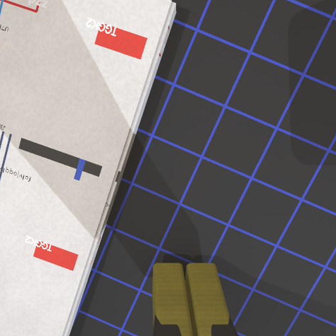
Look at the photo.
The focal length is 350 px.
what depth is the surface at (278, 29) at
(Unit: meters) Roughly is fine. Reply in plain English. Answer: The z-distance from the camera to the surface at (278, 29) is 0.09 m.
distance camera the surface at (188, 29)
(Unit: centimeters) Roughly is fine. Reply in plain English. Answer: From the lens, the surface at (188, 29) is about 9 cm away.
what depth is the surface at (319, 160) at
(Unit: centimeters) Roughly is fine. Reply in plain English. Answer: The camera sees the surface at (319, 160) at a depth of 9 cm.
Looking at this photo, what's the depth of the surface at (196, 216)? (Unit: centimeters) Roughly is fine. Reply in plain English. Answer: In this image, the depth of the surface at (196, 216) is roughly 10 cm.
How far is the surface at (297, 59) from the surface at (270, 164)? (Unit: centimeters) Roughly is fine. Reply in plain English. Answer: The surface at (270, 164) lies at a distance from the surface at (297, 59) of about 3 cm.
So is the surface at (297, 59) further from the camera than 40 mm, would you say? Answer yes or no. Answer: yes
